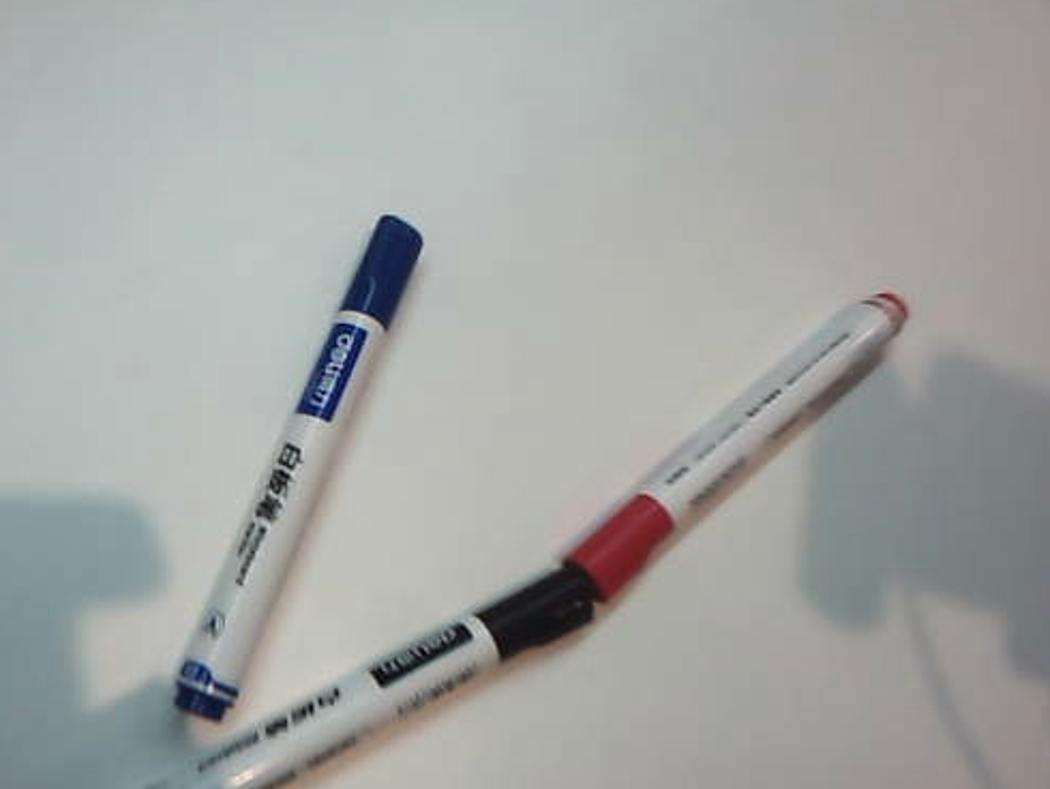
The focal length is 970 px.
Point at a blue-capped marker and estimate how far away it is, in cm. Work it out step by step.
Pixel: (249, 579)
Opposite edges: (195, 712), (397, 220)
Size in pixels = √((397 − 195)² + (712 − 220)²) = 532 px
Real size ≈ 14.2 cm
Depth = focal length × real size / size in pixels = 970 × 14.2 / 532 = 25.9 cm
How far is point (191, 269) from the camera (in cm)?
27.2
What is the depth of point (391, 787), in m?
0.253
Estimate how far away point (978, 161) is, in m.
0.349
